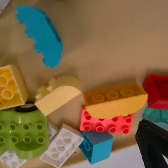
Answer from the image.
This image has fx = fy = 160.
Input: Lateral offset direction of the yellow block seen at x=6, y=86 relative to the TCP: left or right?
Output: left
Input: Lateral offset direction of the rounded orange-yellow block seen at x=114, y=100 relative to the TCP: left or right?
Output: right
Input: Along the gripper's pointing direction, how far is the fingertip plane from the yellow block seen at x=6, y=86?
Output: 0.082 m
